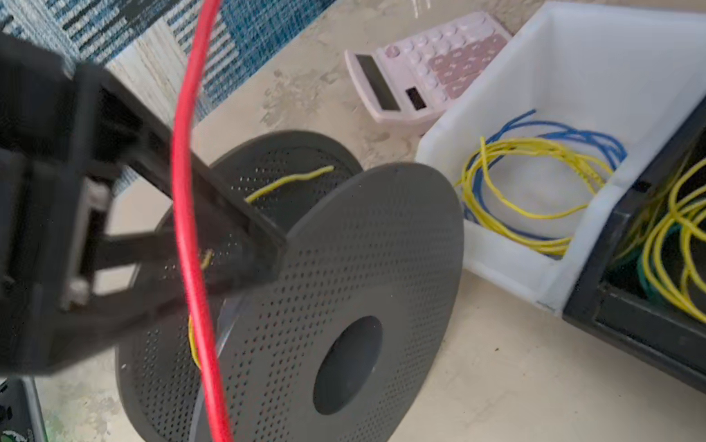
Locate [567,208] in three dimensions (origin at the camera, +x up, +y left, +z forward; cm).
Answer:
(0.5, -14.4, 37.6)

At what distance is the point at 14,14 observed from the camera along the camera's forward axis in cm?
48.2

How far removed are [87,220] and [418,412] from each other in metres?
0.28

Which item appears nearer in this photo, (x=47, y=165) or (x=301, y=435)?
(x=47, y=165)

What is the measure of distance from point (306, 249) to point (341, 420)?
0.324 ft

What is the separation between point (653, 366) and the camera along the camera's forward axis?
283 mm

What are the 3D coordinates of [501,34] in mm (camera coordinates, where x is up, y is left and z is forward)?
(157, -128, 500)

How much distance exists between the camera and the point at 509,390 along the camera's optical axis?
1.039 feet

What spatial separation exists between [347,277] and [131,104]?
4.80 inches

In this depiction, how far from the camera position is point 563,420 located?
300 millimetres

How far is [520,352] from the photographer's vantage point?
1.083 feet

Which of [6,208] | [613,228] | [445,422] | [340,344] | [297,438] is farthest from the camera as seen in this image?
[445,422]

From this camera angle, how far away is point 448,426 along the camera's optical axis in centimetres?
31.1

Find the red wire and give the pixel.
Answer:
(176,173)

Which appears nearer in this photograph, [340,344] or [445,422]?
[340,344]

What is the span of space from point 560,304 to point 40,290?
29.0 cm

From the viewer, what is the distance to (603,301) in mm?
293

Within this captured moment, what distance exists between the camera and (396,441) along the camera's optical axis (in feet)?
1.02
